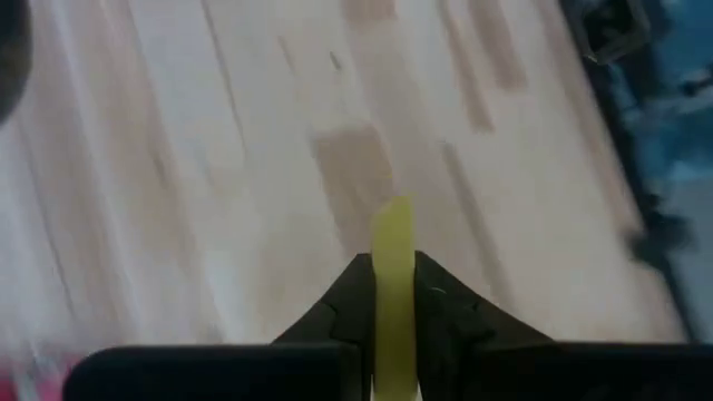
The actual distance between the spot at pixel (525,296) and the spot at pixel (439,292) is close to 22 cm.
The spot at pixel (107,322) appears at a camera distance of 21 cm.
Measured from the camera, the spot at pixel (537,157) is 28 cm away.
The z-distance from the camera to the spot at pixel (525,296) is 27 cm.
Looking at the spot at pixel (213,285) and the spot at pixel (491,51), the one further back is the spot at pixel (491,51).
